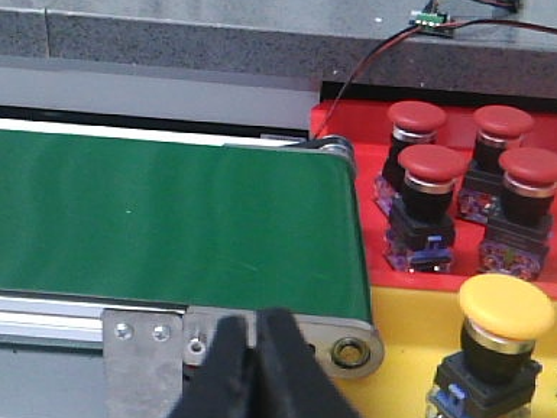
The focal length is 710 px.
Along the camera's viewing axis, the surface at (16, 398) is 33.5 centimeters out.
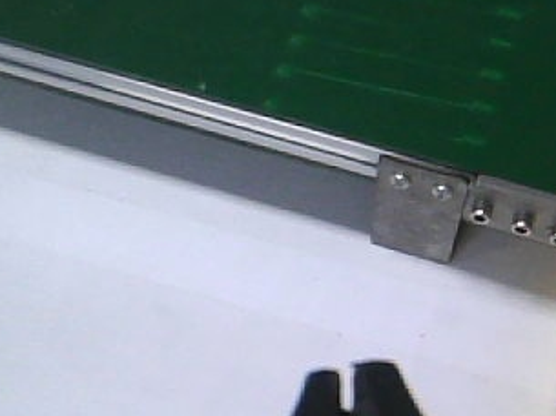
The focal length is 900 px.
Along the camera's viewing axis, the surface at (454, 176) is 30.8 centimeters out.
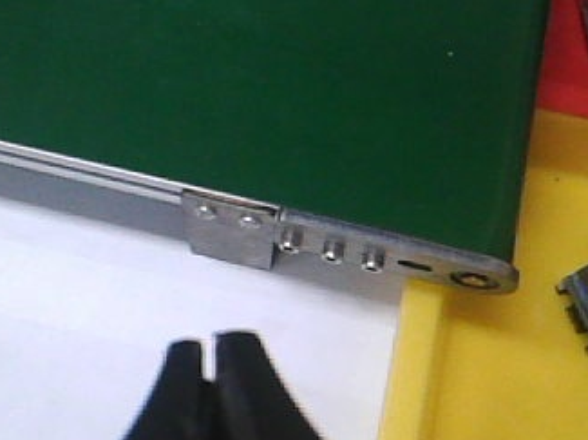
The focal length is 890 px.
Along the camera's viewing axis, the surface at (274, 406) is 9.4 centimeters out.
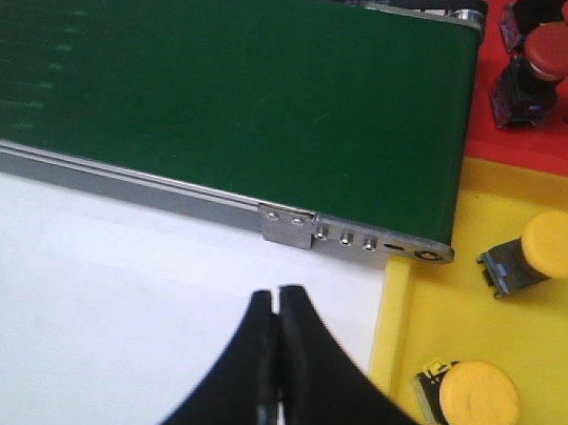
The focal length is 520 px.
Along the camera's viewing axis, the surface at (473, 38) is 33.5 centimeters out.
